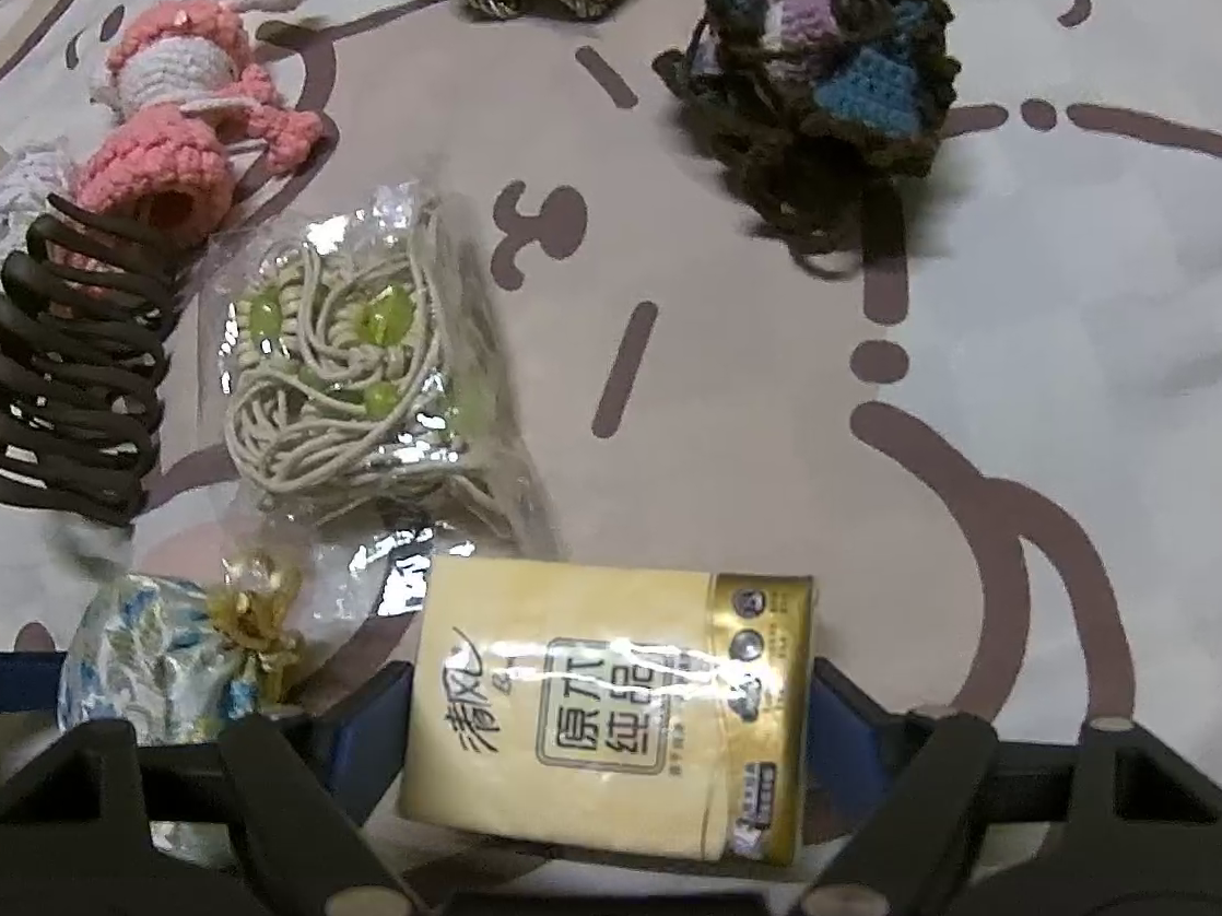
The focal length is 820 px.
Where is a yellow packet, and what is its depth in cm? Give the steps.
Pixel: (604, 708)
Opposite edges: (412, 696), (804, 722)
Span in the image = √((804 − 412)² + (722 − 696)²) = 393 px
Actual span ≈ 6.7 cm
Depth = focal length × actual span ÷ span in the image = 820 × 6.7 ÷ 393 = 14.0 cm
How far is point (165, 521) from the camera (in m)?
0.209
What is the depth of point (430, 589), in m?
0.143
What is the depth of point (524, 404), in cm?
20.4
